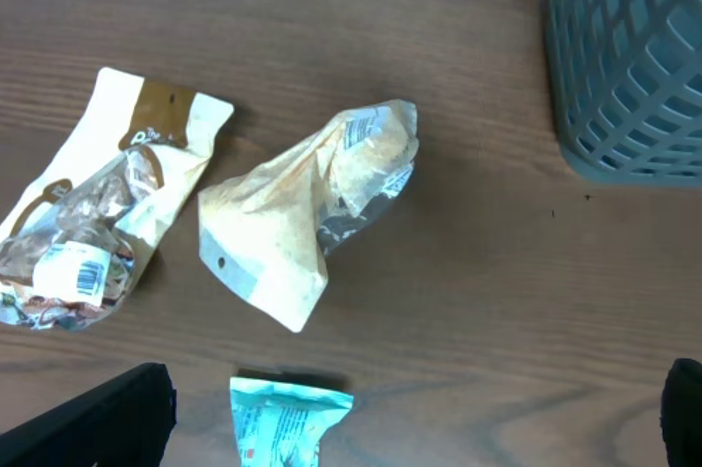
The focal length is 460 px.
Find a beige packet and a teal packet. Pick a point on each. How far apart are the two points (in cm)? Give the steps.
Beige packet: pixel (50, 275), depth ≈ 29.4 cm
Teal packet: pixel (284, 412), depth ≈ 29.2 cm
Difference in the image plane ≈ 17.6 cm
Depth difference = 29.4 - 29.2 = 0.2 cm
Distance = √(difference in the image plane² + depth difference²) = √(17.6² + 0.2²) = 17.6 cm
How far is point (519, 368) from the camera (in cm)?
35.6
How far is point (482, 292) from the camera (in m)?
0.373
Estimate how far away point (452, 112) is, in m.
0.424
